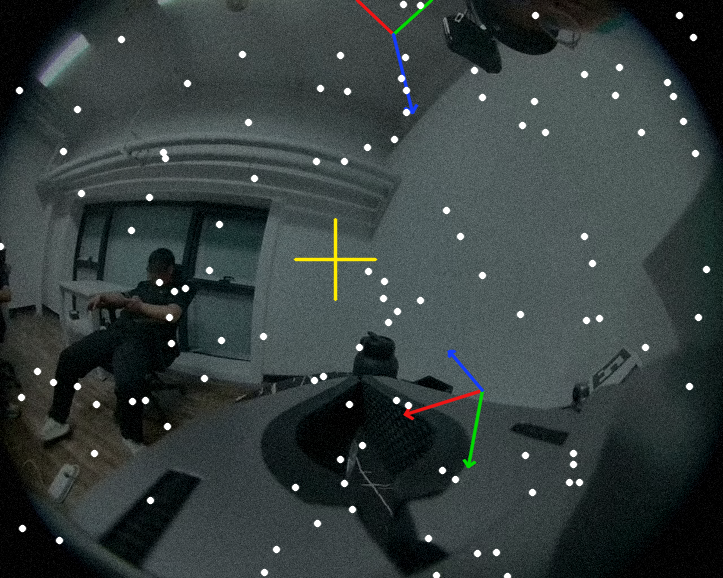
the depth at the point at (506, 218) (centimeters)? 47.1 centimetres
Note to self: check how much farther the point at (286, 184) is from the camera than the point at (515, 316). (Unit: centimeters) 92.3 centimetres
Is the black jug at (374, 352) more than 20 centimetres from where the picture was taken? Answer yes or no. yes
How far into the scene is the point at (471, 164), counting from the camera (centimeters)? 59.9 centimetres
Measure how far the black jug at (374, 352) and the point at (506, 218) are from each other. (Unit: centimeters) 64.3 centimetres
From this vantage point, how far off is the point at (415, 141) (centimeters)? 103.8 centimetres
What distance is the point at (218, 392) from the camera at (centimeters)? 109.6 centimetres
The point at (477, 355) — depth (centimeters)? 53.5 centimetres
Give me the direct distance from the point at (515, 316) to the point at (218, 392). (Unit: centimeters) 201.8 centimetres
